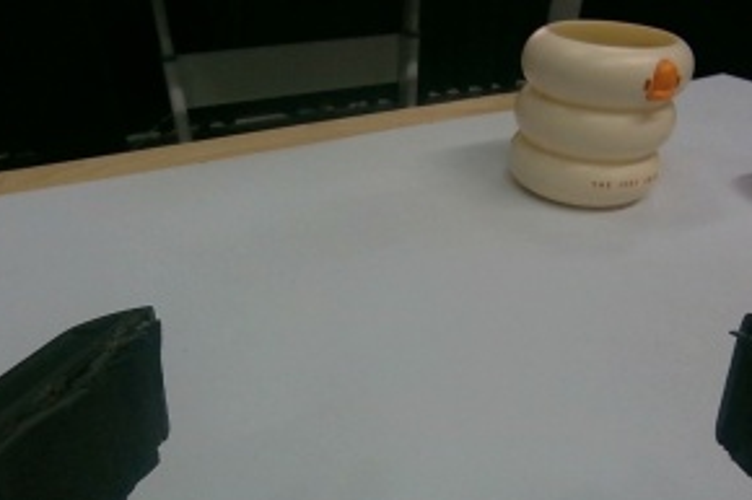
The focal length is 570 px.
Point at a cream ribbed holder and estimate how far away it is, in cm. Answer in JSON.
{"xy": [608, 71], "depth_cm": 31.8}
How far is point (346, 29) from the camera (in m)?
1.74
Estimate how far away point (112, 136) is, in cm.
160.5
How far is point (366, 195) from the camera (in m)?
0.38
